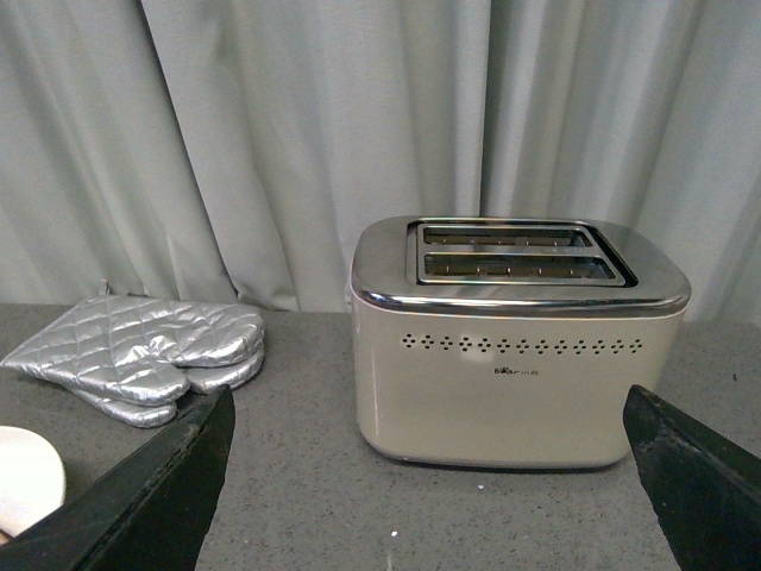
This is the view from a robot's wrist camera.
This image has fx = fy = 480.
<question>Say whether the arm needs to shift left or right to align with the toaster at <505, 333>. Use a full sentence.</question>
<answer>With respect to the fingers, the toaster at <505, 333> is located on the right.</answer>
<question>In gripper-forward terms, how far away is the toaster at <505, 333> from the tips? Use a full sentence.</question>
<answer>The along-axis distance from the fingertips to the toaster at <505, 333> works out to 195 millimeters.</answer>
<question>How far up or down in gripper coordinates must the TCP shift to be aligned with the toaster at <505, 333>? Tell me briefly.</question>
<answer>Shift 121 millimeters down.</answer>
